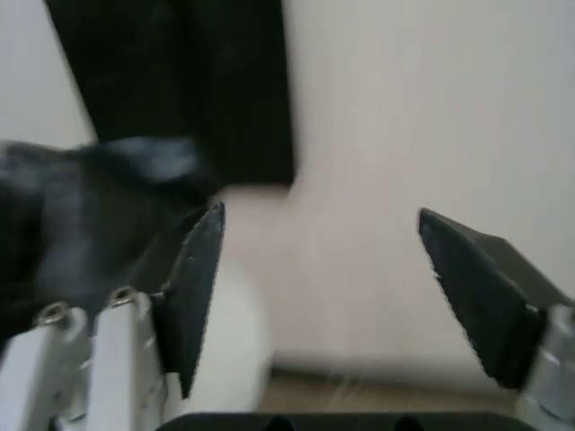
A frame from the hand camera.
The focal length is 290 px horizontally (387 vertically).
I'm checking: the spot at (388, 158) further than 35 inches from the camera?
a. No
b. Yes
a
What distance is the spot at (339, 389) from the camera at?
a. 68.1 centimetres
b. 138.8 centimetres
a
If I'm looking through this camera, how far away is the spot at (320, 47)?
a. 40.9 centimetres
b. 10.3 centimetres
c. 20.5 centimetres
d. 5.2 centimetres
a
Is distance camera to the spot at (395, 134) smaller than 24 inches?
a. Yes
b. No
a
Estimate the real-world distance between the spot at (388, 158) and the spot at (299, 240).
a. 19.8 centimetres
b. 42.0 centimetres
a
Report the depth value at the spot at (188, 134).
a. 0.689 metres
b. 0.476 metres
b
